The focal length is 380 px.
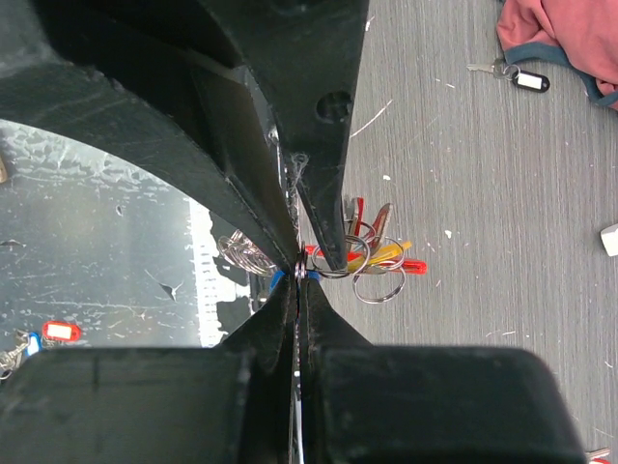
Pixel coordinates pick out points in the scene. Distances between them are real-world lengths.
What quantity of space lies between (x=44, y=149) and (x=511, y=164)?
597mm

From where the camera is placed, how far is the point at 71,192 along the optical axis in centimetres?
48.9

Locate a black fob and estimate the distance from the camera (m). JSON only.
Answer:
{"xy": [541, 83], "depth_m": 0.461}

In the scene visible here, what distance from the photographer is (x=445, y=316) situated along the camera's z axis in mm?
491

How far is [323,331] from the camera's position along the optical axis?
0.09 metres

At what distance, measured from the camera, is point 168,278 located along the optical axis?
0.49m

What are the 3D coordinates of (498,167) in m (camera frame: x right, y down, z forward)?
(0.246, -0.087, 0.475)

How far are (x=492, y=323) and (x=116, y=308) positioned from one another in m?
0.49

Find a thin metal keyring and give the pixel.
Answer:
[304,273]

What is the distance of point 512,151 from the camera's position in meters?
0.47

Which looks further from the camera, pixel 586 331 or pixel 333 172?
pixel 586 331

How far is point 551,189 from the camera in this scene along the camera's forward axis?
1.559 feet

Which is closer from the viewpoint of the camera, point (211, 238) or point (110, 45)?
point (110, 45)

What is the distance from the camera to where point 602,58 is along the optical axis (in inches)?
16.64

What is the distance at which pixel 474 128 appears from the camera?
47.2 cm

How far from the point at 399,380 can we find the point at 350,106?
0.06m

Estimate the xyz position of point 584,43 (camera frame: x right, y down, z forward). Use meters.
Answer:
(0.316, -0.217, 0.422)

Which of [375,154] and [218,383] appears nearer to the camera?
[218,383]

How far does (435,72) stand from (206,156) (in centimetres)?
46.8
